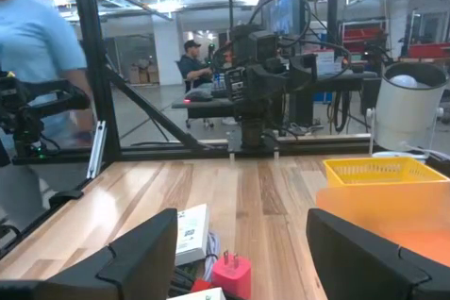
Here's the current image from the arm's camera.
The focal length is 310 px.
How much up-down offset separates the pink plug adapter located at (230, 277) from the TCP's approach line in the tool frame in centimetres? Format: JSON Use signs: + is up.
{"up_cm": -15.2}
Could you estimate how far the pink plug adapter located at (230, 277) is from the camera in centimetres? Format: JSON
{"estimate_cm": 30.3}
